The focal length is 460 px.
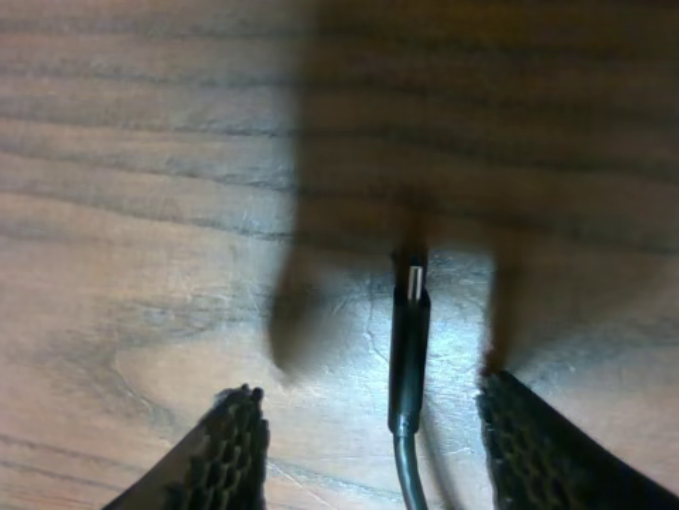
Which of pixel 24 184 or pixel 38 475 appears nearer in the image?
pixel 24 184

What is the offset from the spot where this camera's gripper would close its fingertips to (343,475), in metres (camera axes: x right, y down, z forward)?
(-0.003, 0.022, 0.024)

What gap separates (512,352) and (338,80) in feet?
0.202

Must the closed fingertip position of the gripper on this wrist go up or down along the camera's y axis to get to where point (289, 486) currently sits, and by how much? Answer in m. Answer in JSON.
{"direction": "down", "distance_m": 0.028}

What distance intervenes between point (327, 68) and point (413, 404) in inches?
2.56

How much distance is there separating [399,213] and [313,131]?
0.021 metres

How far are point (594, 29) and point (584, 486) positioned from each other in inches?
2.47

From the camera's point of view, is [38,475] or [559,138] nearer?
[559,138]

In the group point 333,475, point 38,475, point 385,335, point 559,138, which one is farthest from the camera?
point 38,475

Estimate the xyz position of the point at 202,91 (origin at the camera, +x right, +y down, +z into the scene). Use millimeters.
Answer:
(-23, -28, 79)

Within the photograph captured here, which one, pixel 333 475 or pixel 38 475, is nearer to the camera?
pixel 333 475

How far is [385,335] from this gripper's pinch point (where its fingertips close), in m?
0.019

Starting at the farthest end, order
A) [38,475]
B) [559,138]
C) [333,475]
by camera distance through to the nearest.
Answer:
1. [38,475]
2. [333,475]
3. [559,138]

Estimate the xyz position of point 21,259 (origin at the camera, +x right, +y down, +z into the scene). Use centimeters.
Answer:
(-7.1, 0.1, 10.6)

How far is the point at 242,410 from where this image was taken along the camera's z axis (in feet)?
0.310

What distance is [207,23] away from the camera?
74 millimetres

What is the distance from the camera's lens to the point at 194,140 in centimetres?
8.4

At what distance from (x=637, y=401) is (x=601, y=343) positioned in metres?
0.017

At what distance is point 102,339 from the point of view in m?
0.112

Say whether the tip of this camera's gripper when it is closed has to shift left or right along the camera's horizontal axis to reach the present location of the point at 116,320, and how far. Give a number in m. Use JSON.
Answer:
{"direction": "left", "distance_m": 0.055}

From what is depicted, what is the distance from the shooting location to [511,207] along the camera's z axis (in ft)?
0.254

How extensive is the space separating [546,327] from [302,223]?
5.1 cm

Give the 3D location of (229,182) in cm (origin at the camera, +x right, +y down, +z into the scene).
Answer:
(-2.0, -1.4, 8.6)

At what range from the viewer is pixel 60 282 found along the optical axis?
0.350 feet

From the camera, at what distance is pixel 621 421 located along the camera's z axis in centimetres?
9.3

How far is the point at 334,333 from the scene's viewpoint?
9.8 cm

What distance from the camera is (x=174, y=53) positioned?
0.253 feet
